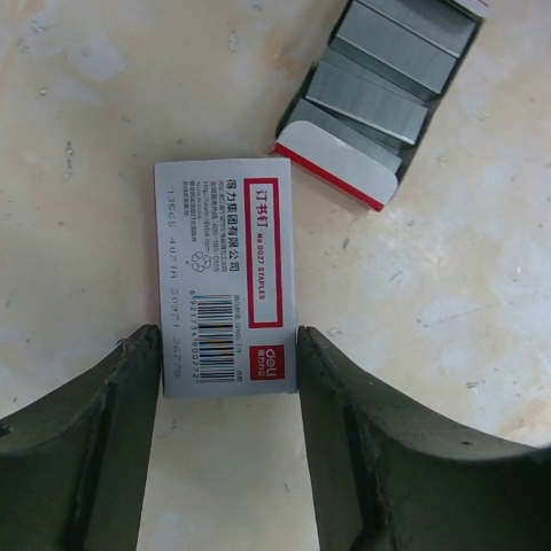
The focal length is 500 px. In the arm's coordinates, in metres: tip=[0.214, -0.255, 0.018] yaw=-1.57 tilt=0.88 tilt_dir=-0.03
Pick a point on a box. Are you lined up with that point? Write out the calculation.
Box: pixel (224, 212)
Where the gripper would land if lowered vertically: (227, 339)
Offset right in the image ≈ -0.002 m
Offset up in the image ≈ 0.037 m
Image right, in the arm's axes = (cos(yaw), sin(yaw)) = (cos(-1.57), sin(-1.57)) = (0.001, -1.000)
Image up, in the arm's axes = (-sin(yaw), cos(yaw)) = (1.000, 0.001)
Move = offset right · image right + offset up · image up = -0.002 · (0.001, -1.000) + 0.037 · (1.000, 0.001) = (0.037, 0.002) m
New position = tip + move = (0.214, -0.255) + (0.037, 0.002) = (0.251, -0.253) m
Length of the move = √(0.037² + 0.002²) = 0.037 m
Lined up (within 0.02 m)? 0.037 ≥ 0.02, so no
